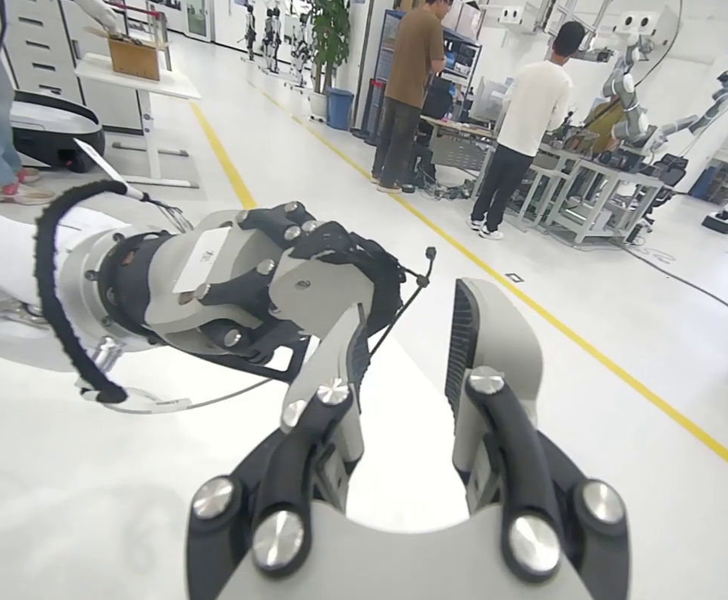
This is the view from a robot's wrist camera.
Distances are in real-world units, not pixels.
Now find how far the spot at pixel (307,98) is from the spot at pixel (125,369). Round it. Around 656 centimeters.
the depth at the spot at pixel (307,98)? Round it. It's 596 centimeters away.
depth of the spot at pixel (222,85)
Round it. That's 546 centimeters.
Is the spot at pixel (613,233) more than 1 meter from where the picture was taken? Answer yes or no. yes
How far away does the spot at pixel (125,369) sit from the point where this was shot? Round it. 46 centimeters from the camera.
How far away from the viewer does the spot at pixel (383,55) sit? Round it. About 438 centimeters.
